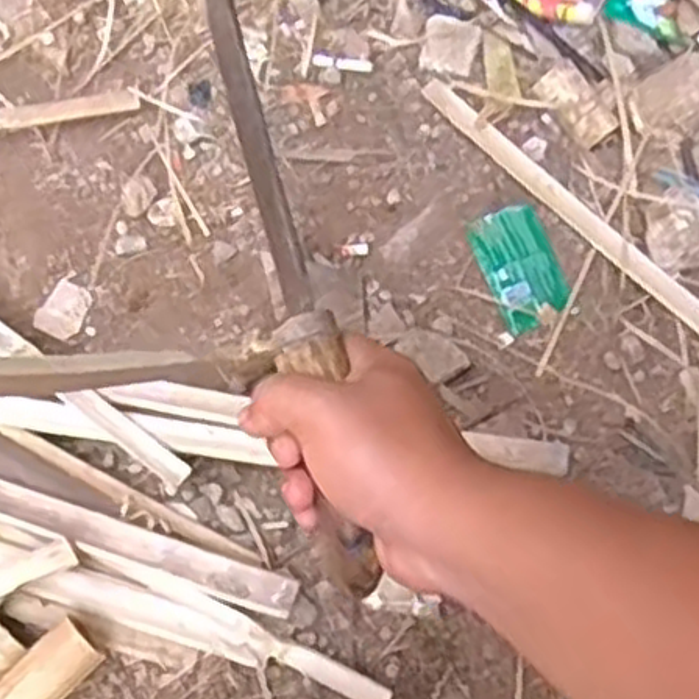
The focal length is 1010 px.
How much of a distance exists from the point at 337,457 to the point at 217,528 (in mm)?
328

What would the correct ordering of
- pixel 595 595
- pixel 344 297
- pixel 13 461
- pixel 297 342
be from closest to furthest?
pixel 595 595
pixel 297 342
pixel 13 461
pixel 344 297

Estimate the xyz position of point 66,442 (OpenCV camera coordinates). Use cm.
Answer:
(-20.8, 6.8, 73.1)

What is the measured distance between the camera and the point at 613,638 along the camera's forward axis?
334mm

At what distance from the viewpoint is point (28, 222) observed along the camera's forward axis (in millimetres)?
823

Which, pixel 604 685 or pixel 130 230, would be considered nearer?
pixel 604 685

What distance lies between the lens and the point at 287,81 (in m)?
0.873

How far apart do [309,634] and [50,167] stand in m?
0.444

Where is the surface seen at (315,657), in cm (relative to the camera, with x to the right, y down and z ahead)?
(-2.2, 19.9, 65.3)

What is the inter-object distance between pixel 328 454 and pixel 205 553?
302 millimetres

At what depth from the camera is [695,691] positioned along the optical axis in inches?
12.49

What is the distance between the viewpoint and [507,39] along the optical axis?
85.9cm

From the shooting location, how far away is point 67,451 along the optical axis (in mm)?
724

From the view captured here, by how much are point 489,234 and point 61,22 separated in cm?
43.1

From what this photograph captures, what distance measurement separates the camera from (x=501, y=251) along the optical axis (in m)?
0.806

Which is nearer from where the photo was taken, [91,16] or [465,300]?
[465,300]

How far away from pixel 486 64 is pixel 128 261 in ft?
1.120

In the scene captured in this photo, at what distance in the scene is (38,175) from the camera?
33.09 inches

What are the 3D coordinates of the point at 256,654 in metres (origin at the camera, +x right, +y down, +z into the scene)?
(-0.061, 0.201, 0.663)

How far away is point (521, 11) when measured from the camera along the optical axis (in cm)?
86.6

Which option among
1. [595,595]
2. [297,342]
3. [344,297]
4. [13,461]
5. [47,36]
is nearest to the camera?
[595,595]

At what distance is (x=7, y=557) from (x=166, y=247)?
276 millimetres

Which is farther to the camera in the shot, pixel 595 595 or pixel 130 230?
pixel 130 230
